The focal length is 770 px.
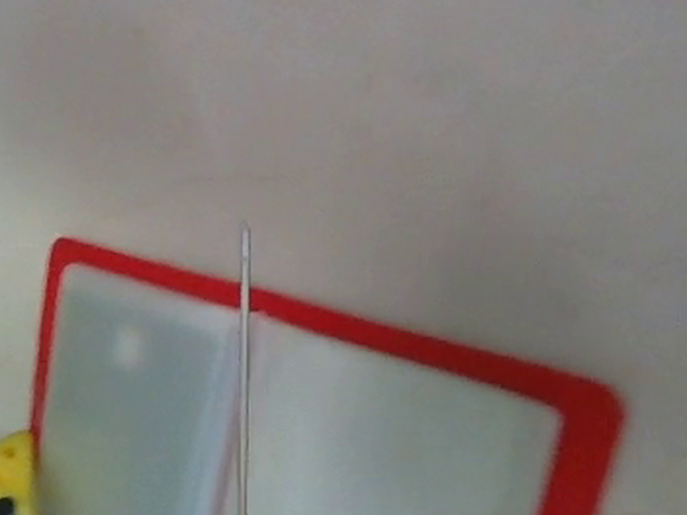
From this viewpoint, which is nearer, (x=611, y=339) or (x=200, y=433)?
(x=611, y=339)

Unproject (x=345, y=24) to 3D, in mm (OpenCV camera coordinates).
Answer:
(0, -53, 184)

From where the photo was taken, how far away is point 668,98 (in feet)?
0.511

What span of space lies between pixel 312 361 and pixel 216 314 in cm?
3.0

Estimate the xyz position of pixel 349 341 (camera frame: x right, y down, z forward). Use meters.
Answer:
(0.001, 0.020, 0.182)

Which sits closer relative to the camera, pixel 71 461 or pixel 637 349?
pixel 637 349

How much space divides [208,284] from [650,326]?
103mm

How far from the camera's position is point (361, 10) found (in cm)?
18.2

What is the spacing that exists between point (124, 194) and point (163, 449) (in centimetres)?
7.2

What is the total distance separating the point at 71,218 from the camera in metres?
0.221

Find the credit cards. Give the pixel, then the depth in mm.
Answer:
(243, 400), 191 mm

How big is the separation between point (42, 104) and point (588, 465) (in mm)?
178

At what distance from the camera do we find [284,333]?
18.9 cm

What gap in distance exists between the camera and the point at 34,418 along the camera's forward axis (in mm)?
228

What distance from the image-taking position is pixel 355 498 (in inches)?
7.11

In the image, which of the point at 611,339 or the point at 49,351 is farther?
the point at 49,351

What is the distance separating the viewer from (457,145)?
0.173 metres

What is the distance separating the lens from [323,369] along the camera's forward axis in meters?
0.185
